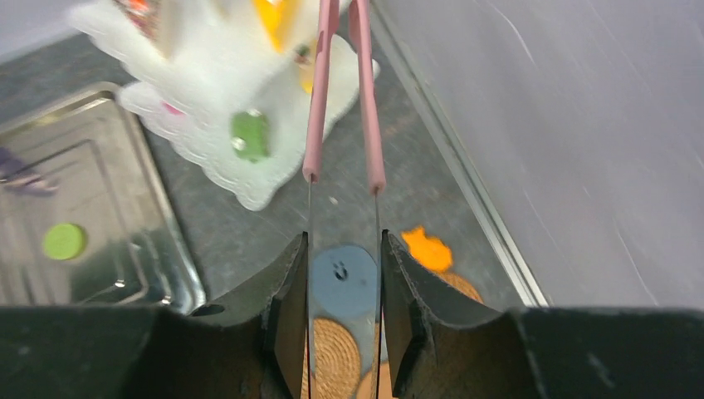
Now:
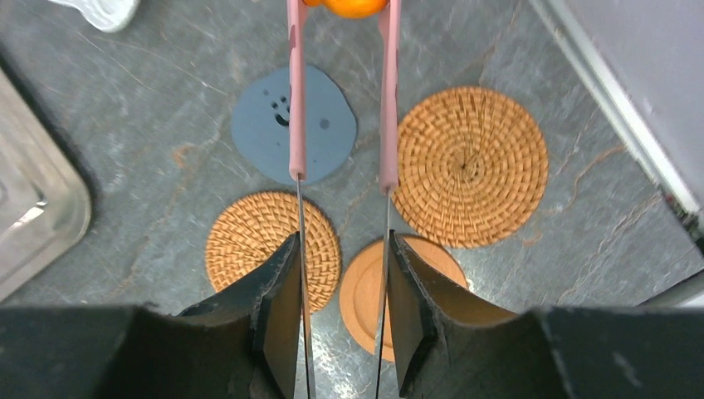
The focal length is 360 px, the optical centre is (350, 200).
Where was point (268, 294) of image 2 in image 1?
on the gripper
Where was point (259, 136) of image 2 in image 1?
[322, 283]
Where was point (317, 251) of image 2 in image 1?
[347, 363]
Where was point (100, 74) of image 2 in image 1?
[230, 226]
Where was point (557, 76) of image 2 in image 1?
[498, 278]
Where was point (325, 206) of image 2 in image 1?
[356, 334]
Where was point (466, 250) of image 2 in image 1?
hidden
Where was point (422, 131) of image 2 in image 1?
hidden
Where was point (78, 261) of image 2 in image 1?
hidden
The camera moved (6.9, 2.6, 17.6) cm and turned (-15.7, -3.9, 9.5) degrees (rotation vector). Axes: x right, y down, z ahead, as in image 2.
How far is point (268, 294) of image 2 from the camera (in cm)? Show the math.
In image 1: it moves with the camera, so can't triangulate
Estimated depth ~ 8.4 cm
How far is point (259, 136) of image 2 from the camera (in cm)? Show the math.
In image 1: (322, 283)
Lens distortion: small
With the camera's turn undone = (322, 283) rotated by (15.7, 3.9, -9.5) degrees = (353, 185)
Disparity in x = 353 - 259 = 94 px
Pixels from centre = 353 - 350 = 3 px
Depth = (focal length * move right - pixels from centre * move ahead) / disparity = (360 * 6.9 - 3 * 17.6) / 94 = (2484 - 52.8) / 94 = 2431.2 / 94 = 25.9 cm
